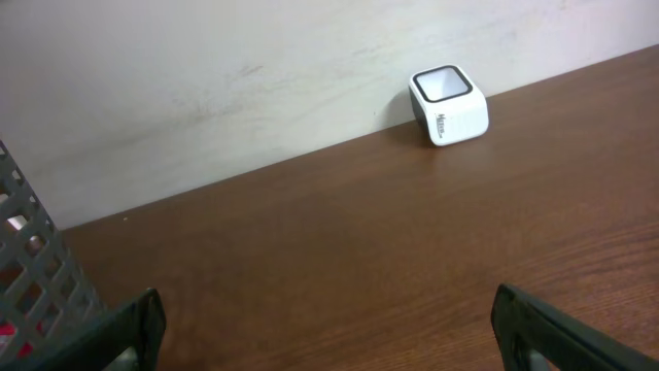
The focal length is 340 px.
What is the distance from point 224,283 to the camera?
384 millimetres

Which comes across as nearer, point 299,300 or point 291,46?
point 299,300

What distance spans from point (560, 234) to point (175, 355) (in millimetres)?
382

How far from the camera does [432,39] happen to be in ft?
1.886

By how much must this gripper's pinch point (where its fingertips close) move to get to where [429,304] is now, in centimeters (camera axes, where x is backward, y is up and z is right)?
(-19.3, -6.8, 8.6)

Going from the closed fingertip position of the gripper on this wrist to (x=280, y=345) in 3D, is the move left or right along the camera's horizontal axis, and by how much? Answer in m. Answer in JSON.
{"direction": "left", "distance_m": 0.044}

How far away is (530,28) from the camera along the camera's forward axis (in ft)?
1.923

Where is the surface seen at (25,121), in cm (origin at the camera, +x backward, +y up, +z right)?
(-55.4, 10.9, -51.3)

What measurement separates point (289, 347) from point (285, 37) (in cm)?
46.2

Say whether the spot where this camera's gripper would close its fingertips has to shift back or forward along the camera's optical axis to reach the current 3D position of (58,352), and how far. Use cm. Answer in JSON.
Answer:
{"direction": "back", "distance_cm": 3.5}

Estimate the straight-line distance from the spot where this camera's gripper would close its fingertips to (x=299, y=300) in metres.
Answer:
0.252

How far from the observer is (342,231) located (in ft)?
1.337

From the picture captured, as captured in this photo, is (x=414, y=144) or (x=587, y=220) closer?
(x=587, y=220)

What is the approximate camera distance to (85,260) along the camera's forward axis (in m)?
0.517

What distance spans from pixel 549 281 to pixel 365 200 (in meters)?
0.231

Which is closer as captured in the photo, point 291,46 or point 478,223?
point 478,223

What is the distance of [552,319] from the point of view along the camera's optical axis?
0.073 m

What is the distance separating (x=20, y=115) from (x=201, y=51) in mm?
323

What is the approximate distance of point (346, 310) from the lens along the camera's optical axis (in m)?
0.306

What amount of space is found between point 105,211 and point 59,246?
424 mm

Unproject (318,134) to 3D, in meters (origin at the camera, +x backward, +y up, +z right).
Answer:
(-0.630, 0.097, -0.024)

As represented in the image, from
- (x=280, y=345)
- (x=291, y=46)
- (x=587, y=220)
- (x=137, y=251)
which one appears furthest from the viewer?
(x=291, y=46)

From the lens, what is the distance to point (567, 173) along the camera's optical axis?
1.256 feet

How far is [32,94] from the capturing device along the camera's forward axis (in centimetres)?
53.7

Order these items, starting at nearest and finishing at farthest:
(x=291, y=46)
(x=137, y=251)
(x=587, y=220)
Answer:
1. (x=587, y=220)
2. (x=137, y=251)
3. (x=291, y=46)

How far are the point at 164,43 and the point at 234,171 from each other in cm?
24.3

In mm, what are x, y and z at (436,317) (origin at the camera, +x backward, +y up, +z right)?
(-275, -109, 87)
